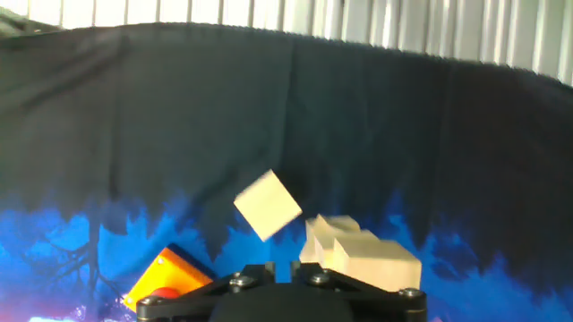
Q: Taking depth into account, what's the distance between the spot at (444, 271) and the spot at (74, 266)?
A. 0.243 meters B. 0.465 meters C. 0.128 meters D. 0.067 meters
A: B. 0.465 meters
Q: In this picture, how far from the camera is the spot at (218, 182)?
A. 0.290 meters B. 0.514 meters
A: B. 0.514 meters
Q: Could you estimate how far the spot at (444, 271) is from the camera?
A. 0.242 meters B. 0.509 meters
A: B. 0.509 meters
